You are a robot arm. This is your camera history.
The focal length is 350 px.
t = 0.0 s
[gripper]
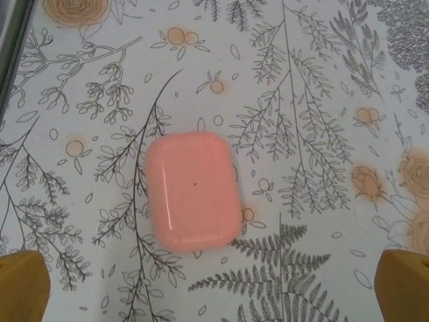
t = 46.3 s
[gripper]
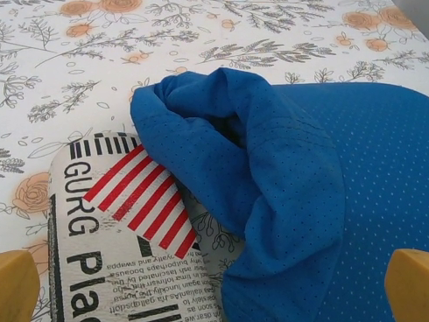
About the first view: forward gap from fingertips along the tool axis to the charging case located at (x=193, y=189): 3 inches.
